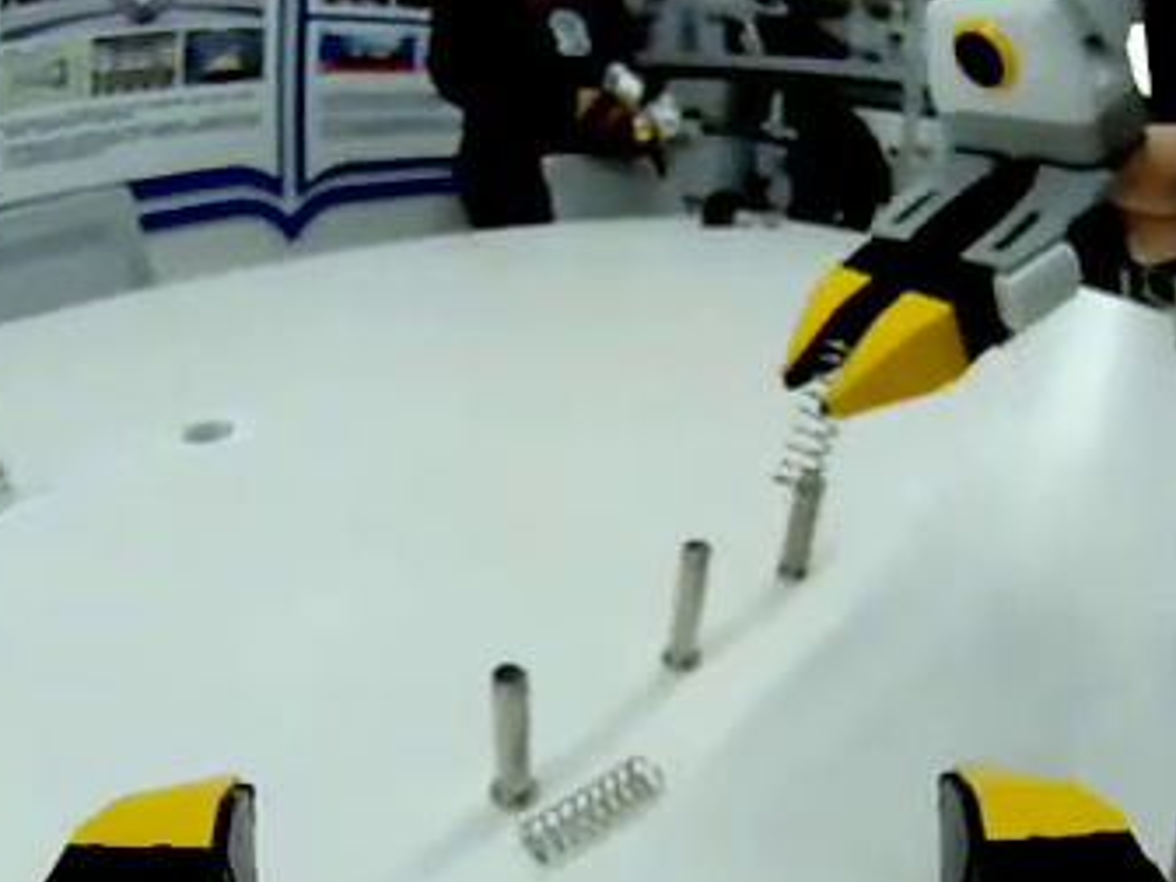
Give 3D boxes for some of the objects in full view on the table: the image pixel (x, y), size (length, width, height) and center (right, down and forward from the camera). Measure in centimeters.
1. metal cylindrical pin: [512, 789], [1.3, 1.2, 5.7], [-2.3, 9.7, 22.3] cm

